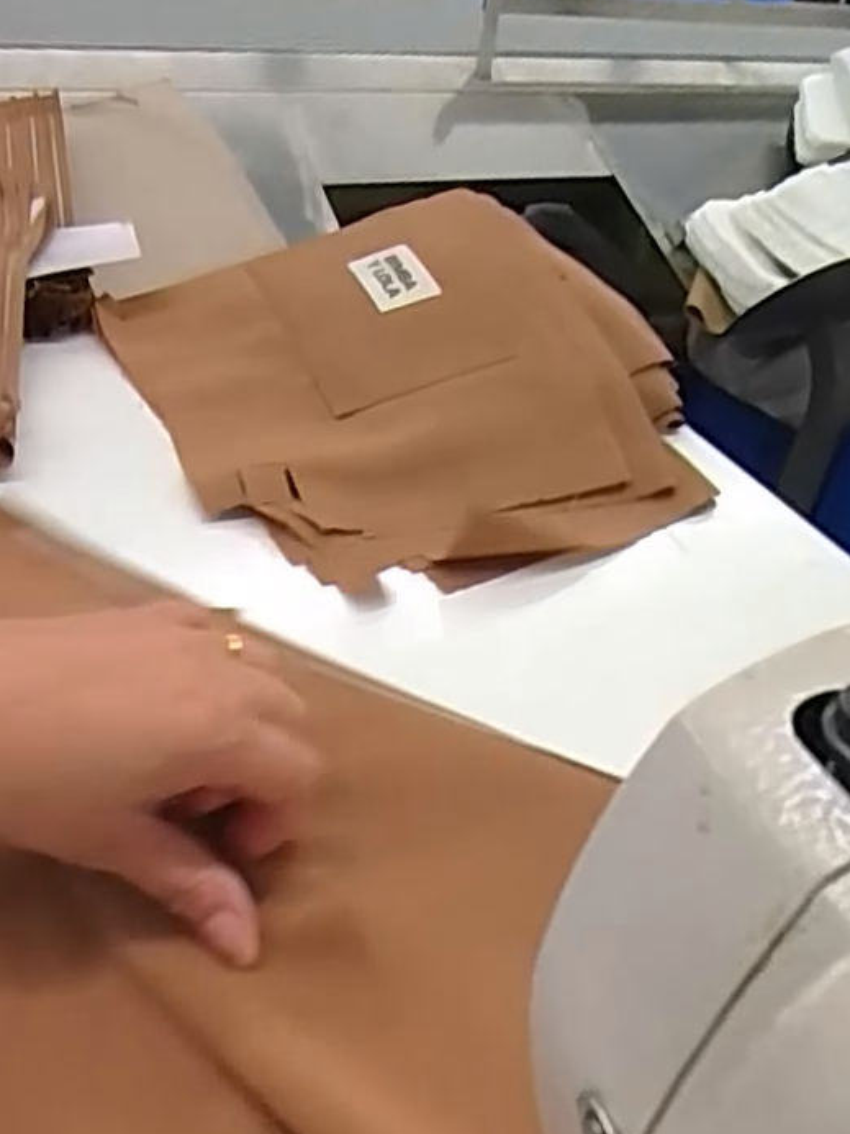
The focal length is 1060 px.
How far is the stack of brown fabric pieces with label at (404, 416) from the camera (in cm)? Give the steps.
Edge pixels: (187, 483), (653, 329)
Actual size ≈ 29.3 cm
Size in pixels = √((653 - 187)² + (483 - 329)²) = 491 px
Distance = focal length × actual size / size in pixels = 1060 × 29.3 / 491 = 63.3 cm
